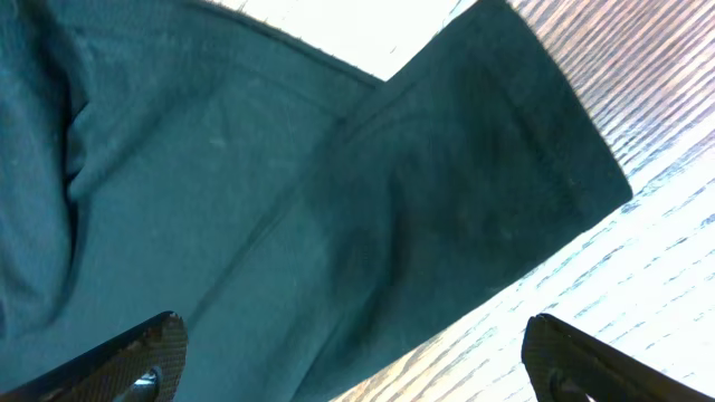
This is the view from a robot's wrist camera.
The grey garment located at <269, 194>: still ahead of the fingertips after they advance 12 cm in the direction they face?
no
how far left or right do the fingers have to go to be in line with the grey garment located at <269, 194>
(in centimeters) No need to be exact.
4 cm left
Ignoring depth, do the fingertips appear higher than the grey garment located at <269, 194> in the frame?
no
